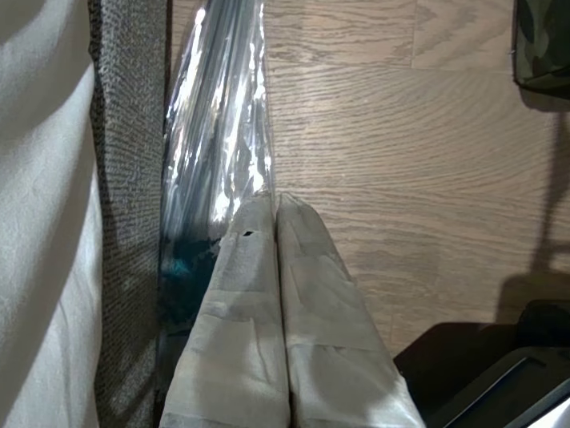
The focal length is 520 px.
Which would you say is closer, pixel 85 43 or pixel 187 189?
pixel 85 43

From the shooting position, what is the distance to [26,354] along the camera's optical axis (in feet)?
0.566

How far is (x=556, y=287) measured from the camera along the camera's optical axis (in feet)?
2.019

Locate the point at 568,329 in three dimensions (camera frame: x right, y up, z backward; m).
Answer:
(0.263, -0.109, -0.516)

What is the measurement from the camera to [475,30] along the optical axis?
0.588m

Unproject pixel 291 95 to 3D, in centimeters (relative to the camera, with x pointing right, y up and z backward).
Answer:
(0.5, 12.8, -57.5)

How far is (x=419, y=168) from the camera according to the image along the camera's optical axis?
23.34 inches

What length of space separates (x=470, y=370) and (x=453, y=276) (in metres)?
0.113

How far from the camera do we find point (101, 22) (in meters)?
0.255

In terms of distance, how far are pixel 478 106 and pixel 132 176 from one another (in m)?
0.419

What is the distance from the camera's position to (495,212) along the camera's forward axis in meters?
0.603

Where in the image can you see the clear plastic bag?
(218, 102)

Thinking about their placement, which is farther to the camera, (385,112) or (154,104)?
(385,112)

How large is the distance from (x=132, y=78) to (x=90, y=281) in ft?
0.452

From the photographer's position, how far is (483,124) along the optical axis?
23.45 inches

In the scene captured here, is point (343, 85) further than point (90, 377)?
Yes

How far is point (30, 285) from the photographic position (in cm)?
16.6

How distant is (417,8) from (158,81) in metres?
0.315
